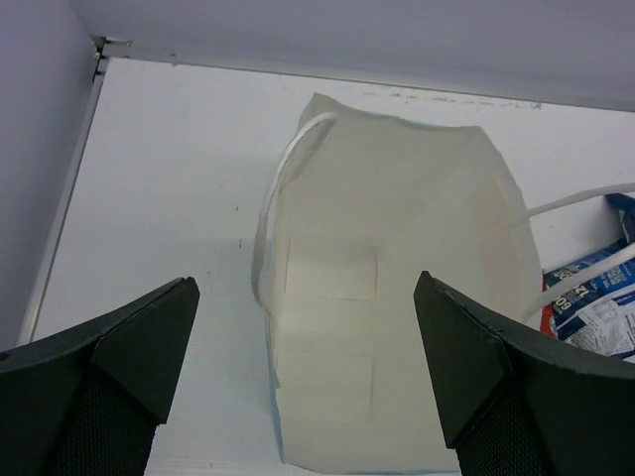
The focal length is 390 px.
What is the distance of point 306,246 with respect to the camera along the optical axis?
478mm

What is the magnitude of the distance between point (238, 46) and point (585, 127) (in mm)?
559

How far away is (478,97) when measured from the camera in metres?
0.60

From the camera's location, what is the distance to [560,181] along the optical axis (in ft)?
1.86

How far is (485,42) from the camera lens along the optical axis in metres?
0.56

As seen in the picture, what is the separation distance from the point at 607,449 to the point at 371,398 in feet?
1.34

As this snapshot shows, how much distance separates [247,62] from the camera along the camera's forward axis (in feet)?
1.91

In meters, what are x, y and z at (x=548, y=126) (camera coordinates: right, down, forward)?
(0.352, -0.180, 0.601)

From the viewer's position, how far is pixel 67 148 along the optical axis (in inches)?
19.83

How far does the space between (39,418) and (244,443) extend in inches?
15.30

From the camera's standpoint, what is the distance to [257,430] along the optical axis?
41.4 cm

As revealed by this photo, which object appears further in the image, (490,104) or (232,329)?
(490,104)

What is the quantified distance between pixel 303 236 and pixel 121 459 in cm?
38.1

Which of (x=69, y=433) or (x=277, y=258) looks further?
(x=277, y=258)

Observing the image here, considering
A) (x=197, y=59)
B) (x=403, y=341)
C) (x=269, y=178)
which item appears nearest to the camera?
(x=403, y=341)

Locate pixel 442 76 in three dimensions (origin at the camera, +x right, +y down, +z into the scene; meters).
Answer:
(0.188, -0.261, 0.611)

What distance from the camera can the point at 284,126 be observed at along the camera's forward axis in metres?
0.55

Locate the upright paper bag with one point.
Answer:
(387, 228)
